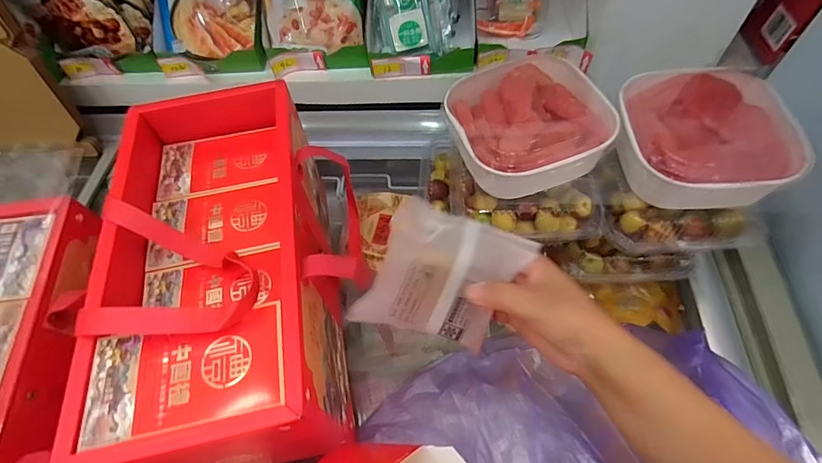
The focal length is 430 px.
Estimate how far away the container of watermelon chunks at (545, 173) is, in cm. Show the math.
Endpoints: (460, 154), (605, 96)
True size ~ 17.9 cm
Size in the image = sqrt((605 - 460)**2 + (154 - 96)**2) = 156 px
Distance from the camera = focal length * true size / size in the image = 430 * 17.9 / 156 = 49.3 cm
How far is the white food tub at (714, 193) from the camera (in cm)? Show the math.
Endpoints: (615, 147), (812, 147)
True size ~ 21.8 cm
Size in the image = 812 - 615 = 197 px
Distance from the camera = focal length * true size / size in the image = 430 * 21.8 / 197 = 47.6 cm
